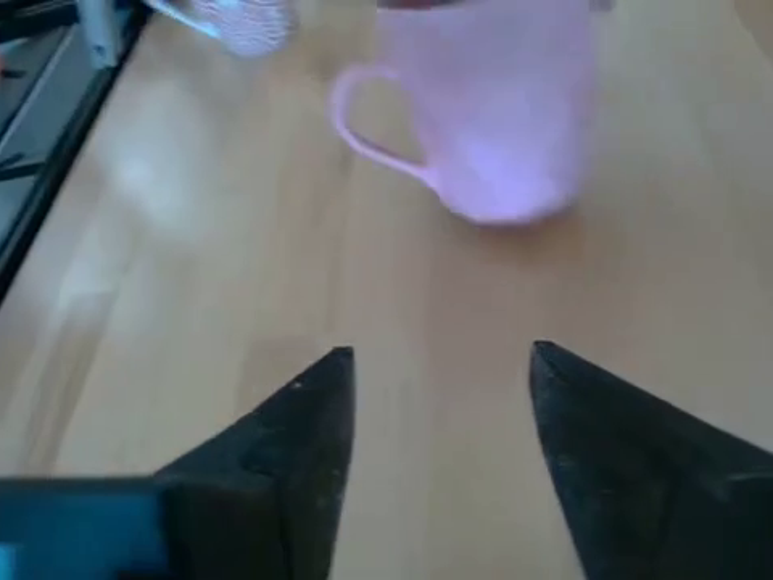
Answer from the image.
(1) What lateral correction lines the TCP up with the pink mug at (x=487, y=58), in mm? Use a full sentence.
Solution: The lateral shift required before the jaws line up with the pink mug at (x=487, y=58) is 25 millimetres to the right.
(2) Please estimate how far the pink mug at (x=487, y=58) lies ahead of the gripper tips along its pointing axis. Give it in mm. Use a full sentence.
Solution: The approach-axis offset between the TCP and the pink mug at (x=487, y=58) is 109 millimetres.
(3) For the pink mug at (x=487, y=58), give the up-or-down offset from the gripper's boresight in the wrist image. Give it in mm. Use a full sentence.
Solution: The gripper's vertical error to the pink mug at (x=487, y=58), expressed in its own frame, is 68 millimetres up.
